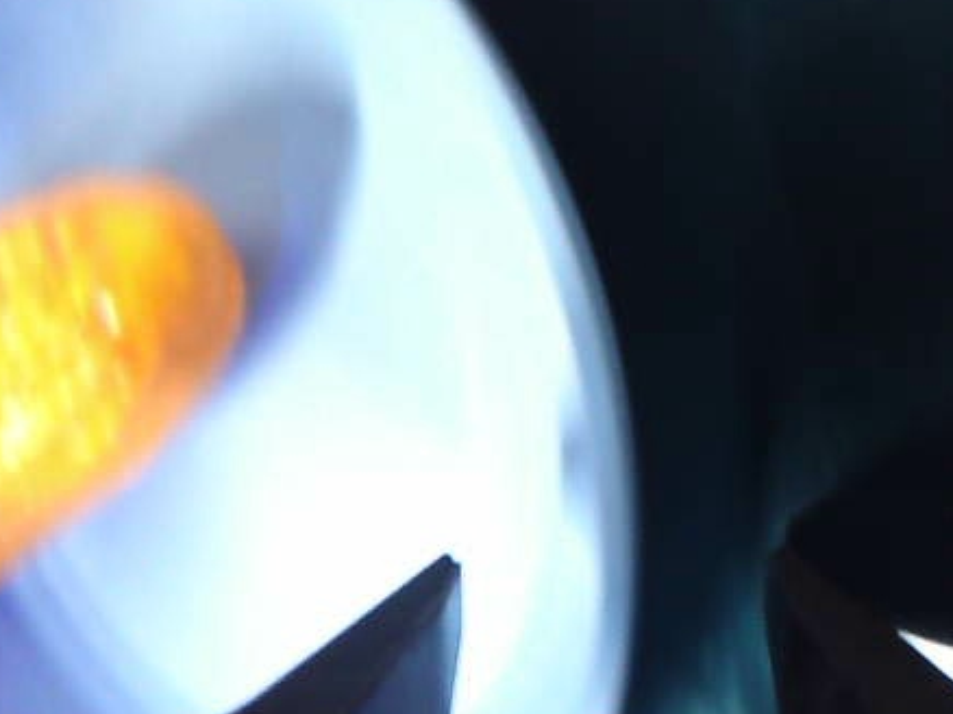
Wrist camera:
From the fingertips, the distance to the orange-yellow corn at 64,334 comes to 8.2cm.
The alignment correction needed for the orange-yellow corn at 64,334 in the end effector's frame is 7.5cm left and 2.6cm up.
